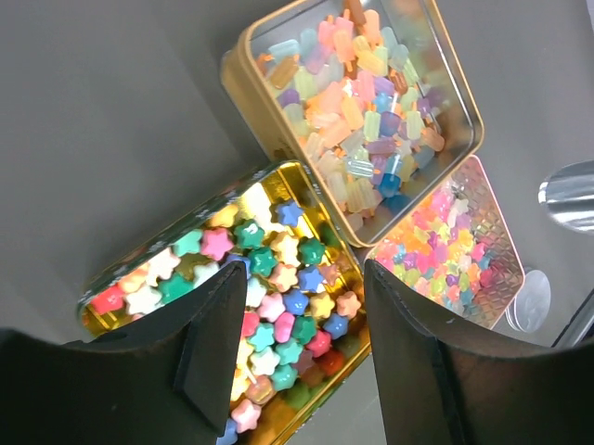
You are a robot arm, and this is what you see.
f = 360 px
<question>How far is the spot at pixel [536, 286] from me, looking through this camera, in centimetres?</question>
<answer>48.3 cm</answer>
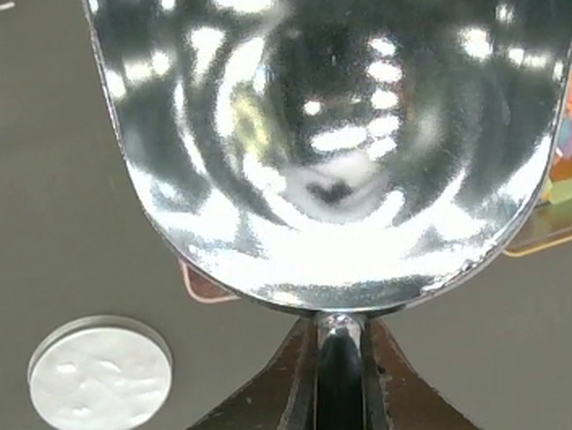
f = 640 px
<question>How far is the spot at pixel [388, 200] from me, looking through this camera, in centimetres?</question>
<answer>9.6 cm</answer>
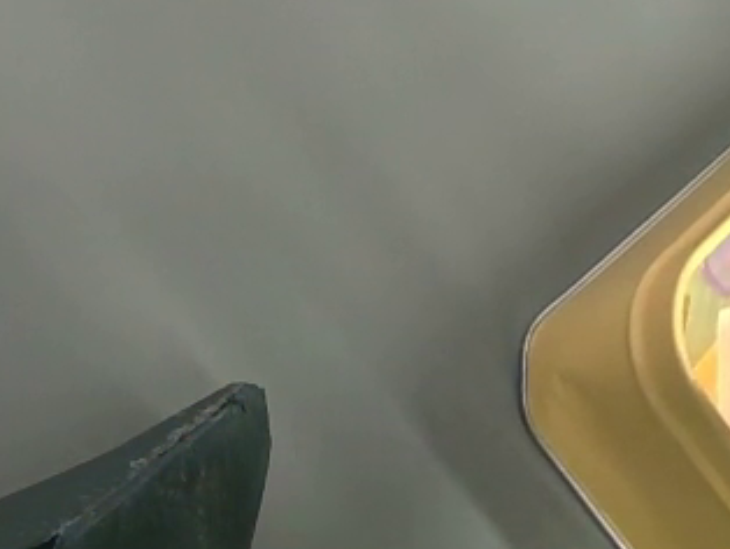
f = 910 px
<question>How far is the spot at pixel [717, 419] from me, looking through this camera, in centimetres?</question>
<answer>14.2 cm</answer>
